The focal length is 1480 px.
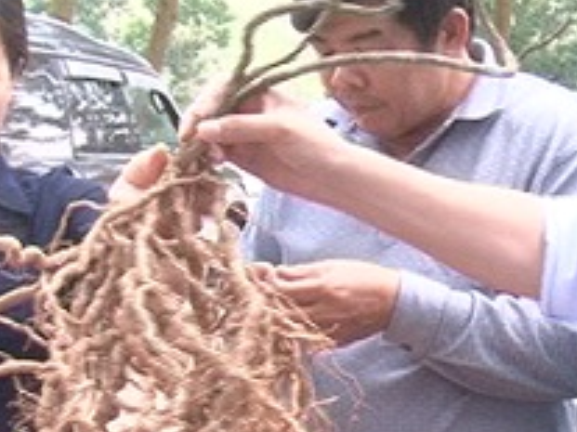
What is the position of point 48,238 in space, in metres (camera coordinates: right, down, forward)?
(-0.31, 0.03, 1.88)

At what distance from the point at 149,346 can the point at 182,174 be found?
0.23m

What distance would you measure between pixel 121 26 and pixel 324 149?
34.8 meters

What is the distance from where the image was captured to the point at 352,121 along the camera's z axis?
6.48ft

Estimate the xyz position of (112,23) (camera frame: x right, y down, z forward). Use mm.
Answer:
(-4203, -4602, 35300)

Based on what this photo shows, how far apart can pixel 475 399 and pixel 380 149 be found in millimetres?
349

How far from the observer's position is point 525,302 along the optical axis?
69.8 inches

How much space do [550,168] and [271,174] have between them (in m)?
0.43

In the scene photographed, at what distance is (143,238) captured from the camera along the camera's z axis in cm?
140

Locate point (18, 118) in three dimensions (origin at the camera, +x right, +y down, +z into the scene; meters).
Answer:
(-1.15, -0.41, 6.25)

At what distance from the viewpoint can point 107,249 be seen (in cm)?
142

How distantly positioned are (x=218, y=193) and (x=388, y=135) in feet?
1.52

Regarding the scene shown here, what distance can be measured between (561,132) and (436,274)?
24 cm

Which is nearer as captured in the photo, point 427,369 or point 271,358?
point 271,358

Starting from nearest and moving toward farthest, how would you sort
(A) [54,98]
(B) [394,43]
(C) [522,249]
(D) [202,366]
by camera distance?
(D) [202,366] → (C) [522,249] → (B) [394,43] → (A) [54,98]

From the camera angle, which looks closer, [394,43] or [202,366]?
[202,366]

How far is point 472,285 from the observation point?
186 centimetres

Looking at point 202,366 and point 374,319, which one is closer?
point 202,366

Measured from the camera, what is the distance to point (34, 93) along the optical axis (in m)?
6.44

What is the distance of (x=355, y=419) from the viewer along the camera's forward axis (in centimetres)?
182

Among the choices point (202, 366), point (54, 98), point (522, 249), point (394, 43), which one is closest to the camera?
point (202, 366)

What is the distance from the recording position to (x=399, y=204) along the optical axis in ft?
5.07

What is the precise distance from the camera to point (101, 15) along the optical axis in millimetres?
33606
